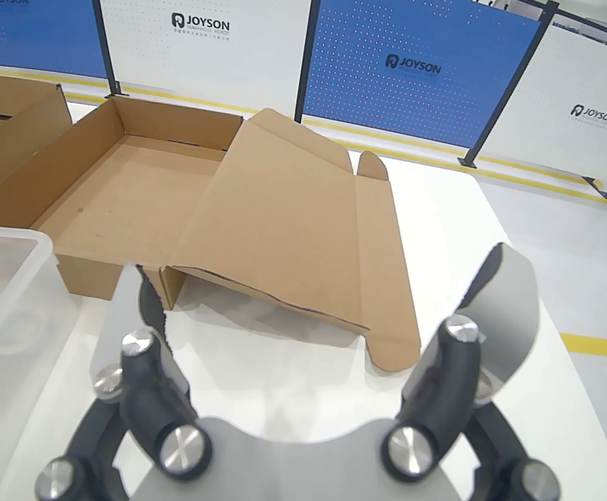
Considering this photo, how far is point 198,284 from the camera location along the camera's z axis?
1.076 feet

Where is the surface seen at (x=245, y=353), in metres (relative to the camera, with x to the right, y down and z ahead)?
(-0.054, 0.098, 0.285)

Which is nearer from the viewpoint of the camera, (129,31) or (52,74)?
(129,31)

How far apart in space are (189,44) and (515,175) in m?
2.724

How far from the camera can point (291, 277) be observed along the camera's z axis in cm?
29.5

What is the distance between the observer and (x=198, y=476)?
55 millimetres

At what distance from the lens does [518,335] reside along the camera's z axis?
80 mm

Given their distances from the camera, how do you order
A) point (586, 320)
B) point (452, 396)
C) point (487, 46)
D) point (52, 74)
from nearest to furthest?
point (452, 396), point (586, 320), point (487, 46), point (52, 74)

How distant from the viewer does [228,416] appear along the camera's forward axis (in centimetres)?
24.6

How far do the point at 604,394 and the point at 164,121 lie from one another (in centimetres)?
182.7

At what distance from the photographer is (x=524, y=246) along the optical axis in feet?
5.789

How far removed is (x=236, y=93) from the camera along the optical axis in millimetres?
2302

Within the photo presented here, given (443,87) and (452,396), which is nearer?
(452,396)

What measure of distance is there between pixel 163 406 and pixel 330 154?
0.493 m

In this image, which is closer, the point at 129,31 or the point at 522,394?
the point at 522,394

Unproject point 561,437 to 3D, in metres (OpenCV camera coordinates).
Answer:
(0.249, 0.181, 0.271)

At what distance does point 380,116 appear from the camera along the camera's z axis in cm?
231.9

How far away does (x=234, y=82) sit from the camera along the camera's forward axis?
7.355 ft

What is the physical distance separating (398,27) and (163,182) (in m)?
2.158

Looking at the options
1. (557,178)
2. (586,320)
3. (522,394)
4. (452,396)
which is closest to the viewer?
(452,396)

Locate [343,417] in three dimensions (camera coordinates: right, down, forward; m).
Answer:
(0.035, 0.146, 0.260)

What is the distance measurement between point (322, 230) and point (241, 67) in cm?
227.7

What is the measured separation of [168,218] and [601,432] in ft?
1.773
